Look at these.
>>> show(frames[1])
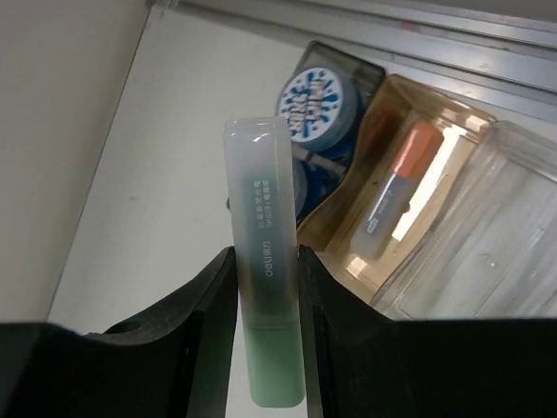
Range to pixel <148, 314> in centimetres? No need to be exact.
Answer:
8
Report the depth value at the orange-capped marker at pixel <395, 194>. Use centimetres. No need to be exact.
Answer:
29
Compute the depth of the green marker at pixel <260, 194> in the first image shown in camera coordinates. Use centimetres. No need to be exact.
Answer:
13
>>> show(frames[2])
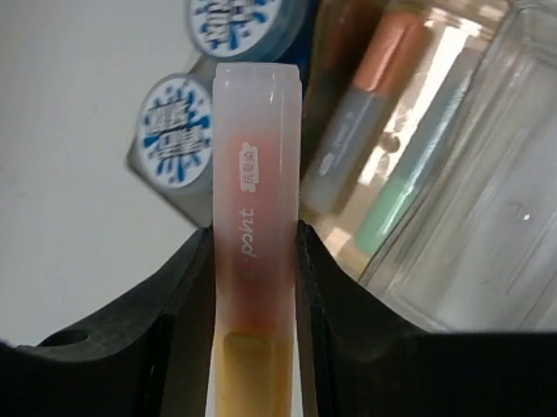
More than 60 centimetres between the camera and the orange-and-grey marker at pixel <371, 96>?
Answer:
no
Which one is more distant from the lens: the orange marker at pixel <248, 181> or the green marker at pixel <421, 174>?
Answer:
green marker
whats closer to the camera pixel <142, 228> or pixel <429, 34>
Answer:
pixel <429, 34>
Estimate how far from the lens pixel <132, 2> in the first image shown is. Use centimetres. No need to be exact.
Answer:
56
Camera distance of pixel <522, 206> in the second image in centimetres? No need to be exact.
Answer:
25
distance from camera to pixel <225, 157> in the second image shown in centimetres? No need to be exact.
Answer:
13
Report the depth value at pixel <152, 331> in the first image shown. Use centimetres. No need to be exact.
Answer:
7
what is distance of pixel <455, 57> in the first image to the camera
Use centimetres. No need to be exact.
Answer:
31
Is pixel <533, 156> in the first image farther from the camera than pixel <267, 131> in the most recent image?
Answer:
yes
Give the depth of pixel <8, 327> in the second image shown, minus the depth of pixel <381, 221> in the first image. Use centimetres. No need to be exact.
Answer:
17
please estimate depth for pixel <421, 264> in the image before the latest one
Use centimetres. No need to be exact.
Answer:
29
